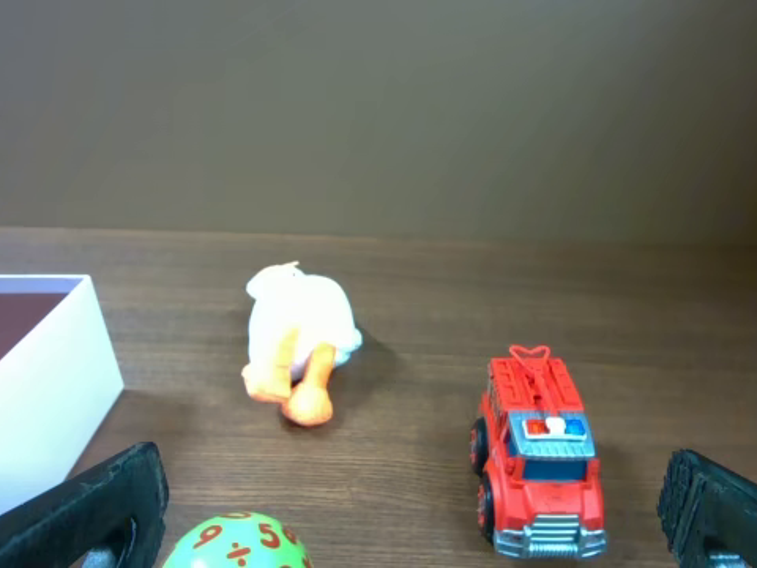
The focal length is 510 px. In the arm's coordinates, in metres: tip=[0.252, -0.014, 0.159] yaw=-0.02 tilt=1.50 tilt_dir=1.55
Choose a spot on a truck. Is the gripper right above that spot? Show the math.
Truck: pixel (541, 459)
Going straight down, the gripper lands: below the image
Gap right in the image: about 0.062 m
Gap up in the image: about 0.108 m
Image right, in the arm's axes = (cos(yaw), sin(yaw)) = (cos(-0.02), sin(-0.02)) = (1.000, -0.020)
Image up, in the arm's axes = (-sin(yaw), cos(yaw)) = (0.020, 1.000)
Move = gap right * image right + gap up * image up = 0.062 * (1.000, -0.020) + 0.108 * (0.020, 1.000) = (0.064, 0.107) m
New position = tip + move = (0.252, -0.014) + (0.064, 0.107) = (0.316, 0.093) m
Distance to move = sqrt(0.064^2 + 0.107^2) = 0.125 m
Lined up (within 0.02 m)? 0.125 >= 0.02, so no
